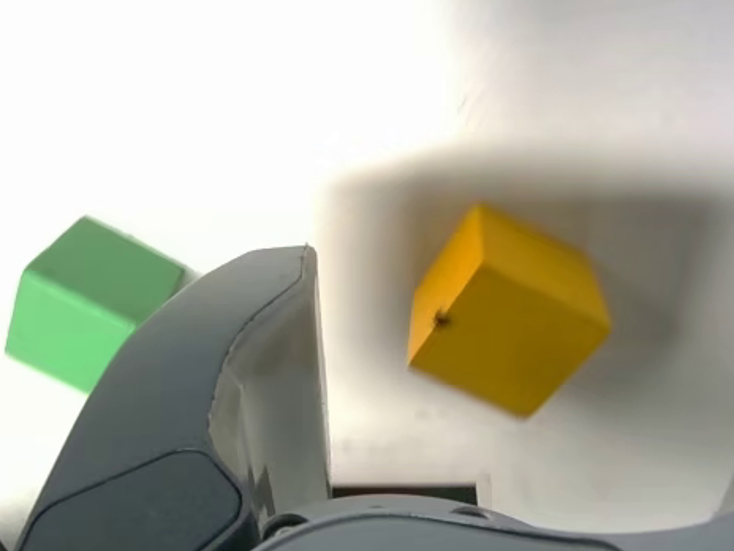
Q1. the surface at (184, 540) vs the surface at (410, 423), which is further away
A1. the surface at (410, 423)

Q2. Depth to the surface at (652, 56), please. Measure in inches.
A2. about 6.7 inches

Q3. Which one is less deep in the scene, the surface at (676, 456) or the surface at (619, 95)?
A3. the surface at (619, 95)

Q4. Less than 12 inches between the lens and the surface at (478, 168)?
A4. yes

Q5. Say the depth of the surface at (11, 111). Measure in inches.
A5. about 7.7 inches

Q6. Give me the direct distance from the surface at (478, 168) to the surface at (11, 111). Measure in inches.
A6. about 6.0 inches

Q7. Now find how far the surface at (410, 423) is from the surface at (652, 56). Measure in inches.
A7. about 5.8 inches

